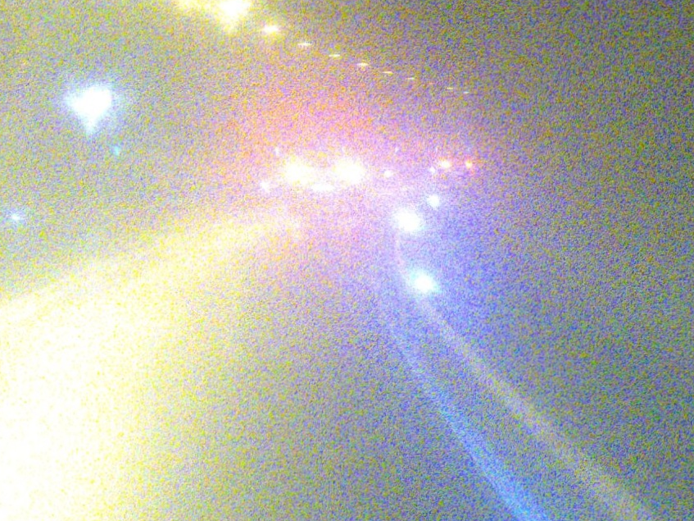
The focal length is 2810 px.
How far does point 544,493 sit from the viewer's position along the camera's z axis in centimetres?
1295

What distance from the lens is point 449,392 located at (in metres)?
18.3

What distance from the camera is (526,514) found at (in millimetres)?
12116

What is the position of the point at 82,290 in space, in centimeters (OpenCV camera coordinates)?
(-278, 31, 2942)

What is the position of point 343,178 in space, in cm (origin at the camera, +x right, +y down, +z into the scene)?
(-7, -197, 6782)

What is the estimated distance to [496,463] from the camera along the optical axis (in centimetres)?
1406

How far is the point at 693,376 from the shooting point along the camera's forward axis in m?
17.7

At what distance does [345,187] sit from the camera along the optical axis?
67.7 metres

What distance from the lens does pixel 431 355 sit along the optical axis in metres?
21.2

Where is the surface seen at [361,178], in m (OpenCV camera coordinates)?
(0.36, -1.97, 67.77)

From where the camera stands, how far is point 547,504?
41.3ft

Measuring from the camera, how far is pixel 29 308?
86.1 feet
